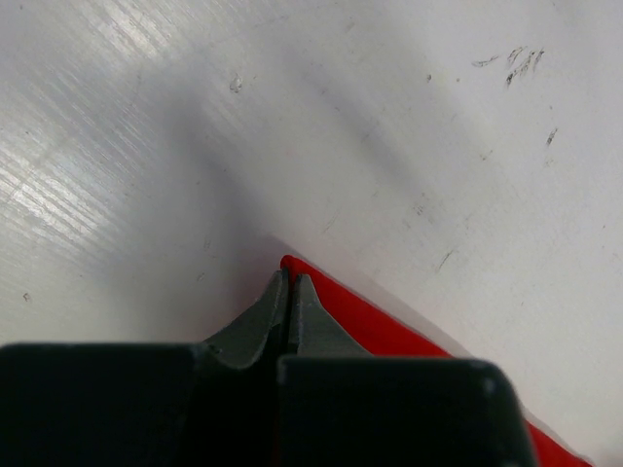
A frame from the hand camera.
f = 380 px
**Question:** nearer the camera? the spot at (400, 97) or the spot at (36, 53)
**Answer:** spot at (36, 53)

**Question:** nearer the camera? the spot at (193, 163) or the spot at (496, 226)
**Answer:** spot at (193, 163)

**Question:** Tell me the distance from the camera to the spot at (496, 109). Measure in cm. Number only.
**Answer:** 19.3

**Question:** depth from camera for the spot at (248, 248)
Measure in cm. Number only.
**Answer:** 17.1

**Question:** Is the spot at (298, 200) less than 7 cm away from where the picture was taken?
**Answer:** nope

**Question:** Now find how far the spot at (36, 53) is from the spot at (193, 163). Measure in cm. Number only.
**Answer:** 6.0

